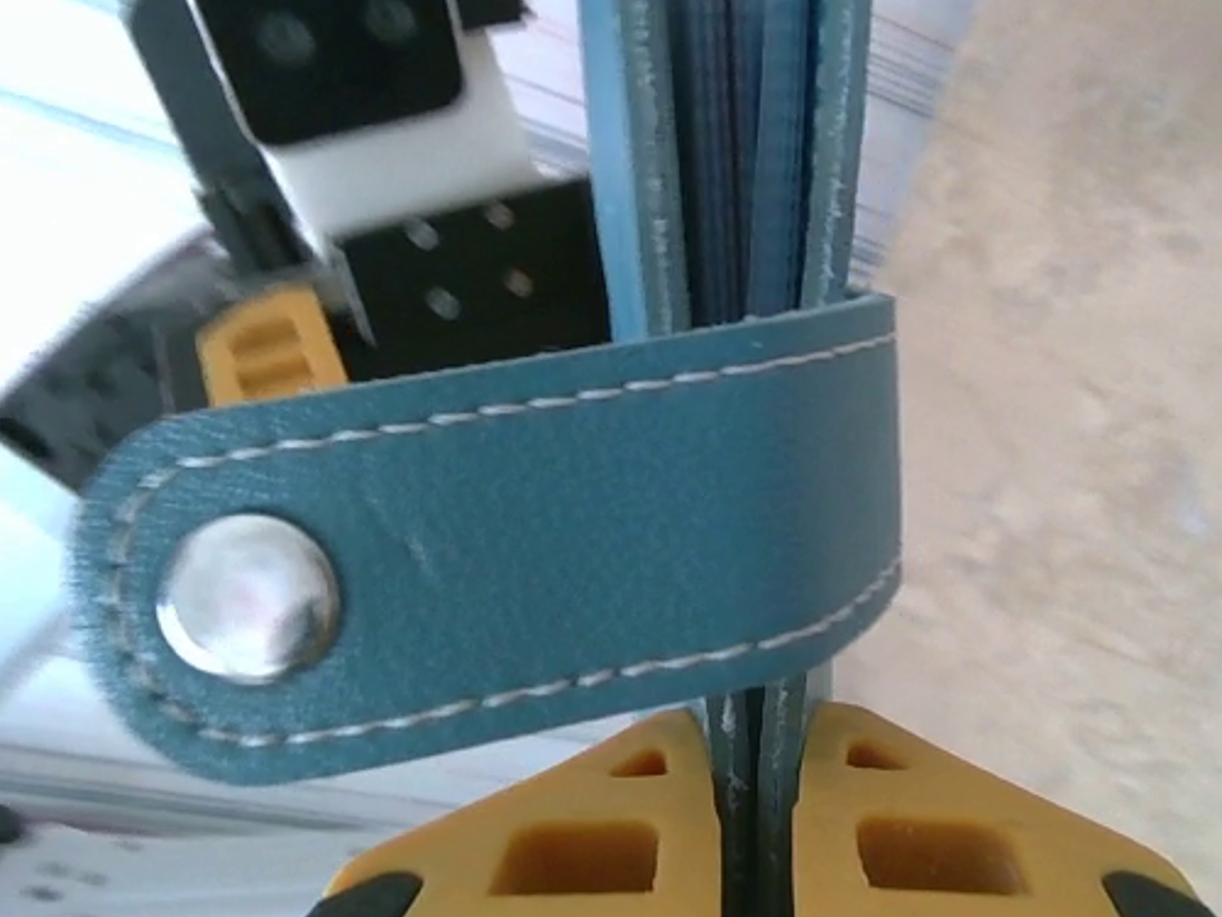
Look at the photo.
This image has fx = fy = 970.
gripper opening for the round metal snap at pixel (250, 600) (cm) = 1.0
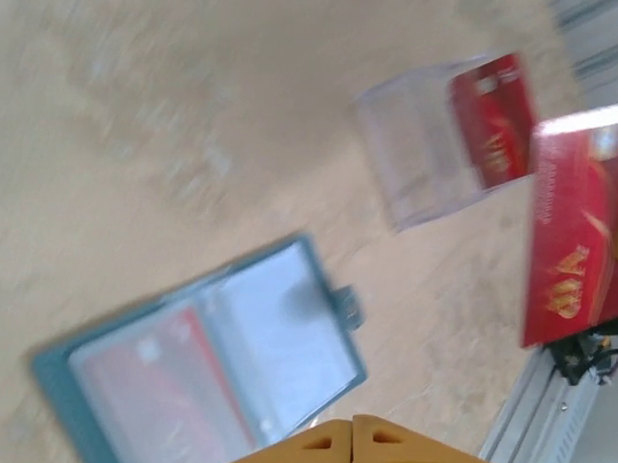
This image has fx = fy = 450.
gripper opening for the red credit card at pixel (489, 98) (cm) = 5.4
